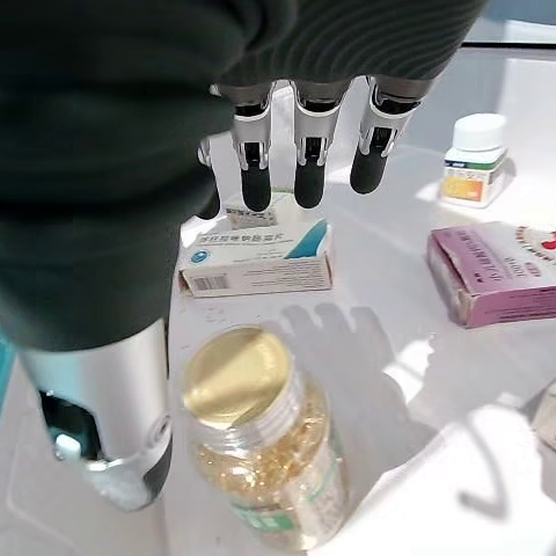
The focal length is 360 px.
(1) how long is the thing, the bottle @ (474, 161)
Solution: That's around 0.078 m.
